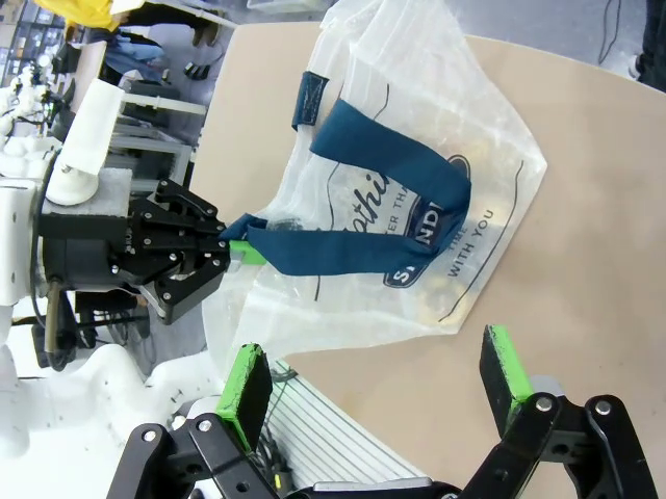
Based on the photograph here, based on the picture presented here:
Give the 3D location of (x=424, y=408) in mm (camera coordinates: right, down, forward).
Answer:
(127, 212, 492)

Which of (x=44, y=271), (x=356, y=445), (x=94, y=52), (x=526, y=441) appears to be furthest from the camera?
(x=94, y=52)

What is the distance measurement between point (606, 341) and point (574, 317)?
0.05 m

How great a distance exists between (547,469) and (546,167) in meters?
0.38

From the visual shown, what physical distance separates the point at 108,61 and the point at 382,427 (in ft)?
8.08

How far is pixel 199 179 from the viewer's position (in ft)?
2.66

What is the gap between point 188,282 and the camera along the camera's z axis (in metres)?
0.26

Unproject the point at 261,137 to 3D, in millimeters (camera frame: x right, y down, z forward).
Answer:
(-135, -225, 676)

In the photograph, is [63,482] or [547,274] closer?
[547,274]

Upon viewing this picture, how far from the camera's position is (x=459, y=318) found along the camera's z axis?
0.46 m

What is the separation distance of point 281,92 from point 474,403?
23.70 inches

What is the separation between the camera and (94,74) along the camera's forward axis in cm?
143.8

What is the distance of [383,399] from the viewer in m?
0.53

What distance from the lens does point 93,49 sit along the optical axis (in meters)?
1.50

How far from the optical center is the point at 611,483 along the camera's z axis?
0.202 feet

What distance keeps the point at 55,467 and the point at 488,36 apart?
181.0 centimetres

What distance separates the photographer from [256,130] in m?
0.69

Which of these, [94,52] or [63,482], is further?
[94,52]

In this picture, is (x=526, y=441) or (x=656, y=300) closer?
(x=526, y=441)

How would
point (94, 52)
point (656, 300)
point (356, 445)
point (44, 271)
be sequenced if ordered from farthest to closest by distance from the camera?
1. point (94, 52)
2. point (356, 445)
3. point (656, 300)
4. point (44, 271)

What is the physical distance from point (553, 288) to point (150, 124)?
7.349 feet

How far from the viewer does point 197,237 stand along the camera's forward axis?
0.28m

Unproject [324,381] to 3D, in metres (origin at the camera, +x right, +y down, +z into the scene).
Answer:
(-0.016, 0.206, 0.604)
